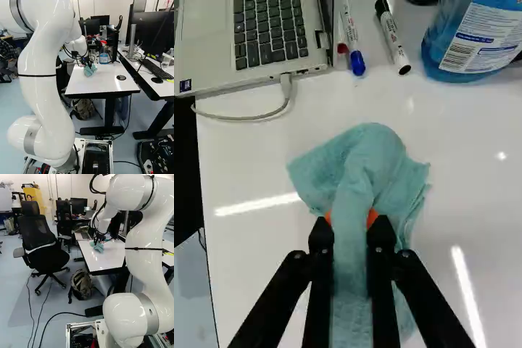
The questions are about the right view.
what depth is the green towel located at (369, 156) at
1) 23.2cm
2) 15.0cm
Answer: 2
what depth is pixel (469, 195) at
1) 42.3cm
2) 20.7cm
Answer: 2
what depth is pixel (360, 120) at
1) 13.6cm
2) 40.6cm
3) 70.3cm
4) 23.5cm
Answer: 4
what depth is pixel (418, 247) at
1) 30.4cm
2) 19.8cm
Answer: 2
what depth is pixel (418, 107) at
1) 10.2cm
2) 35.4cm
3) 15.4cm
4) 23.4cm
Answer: 4
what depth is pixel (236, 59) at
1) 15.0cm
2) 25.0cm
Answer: 2
